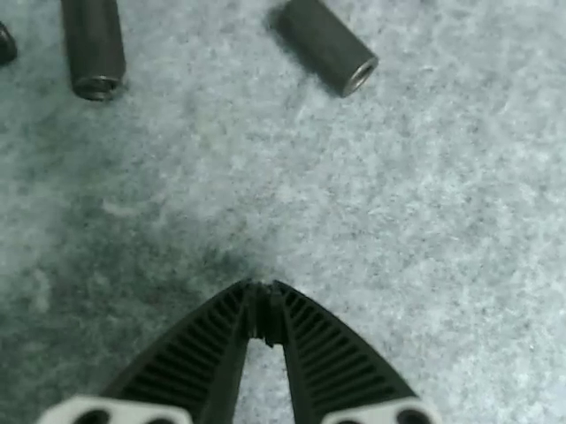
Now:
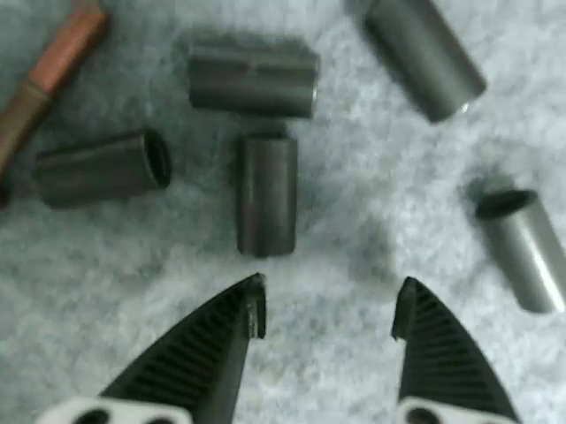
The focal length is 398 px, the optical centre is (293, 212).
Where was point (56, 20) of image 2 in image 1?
out of view
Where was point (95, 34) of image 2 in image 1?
out of view
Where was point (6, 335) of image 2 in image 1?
out of view
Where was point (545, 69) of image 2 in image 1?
out of view
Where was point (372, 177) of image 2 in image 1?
[183, 27]
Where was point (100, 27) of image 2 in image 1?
out of view
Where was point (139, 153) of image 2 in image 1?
out of view
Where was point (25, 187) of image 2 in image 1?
out of view
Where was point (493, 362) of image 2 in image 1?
[344, 172]
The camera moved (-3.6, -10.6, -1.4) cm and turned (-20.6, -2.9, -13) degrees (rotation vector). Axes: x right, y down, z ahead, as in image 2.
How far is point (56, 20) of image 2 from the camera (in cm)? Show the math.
In image 1: out of view, so can't triangulate
Estimated depth ~ 11.5 cm
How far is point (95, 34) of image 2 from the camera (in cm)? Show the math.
In image 1: out of view, so can't triangulate
Estimated depth ~ 11.3 cm
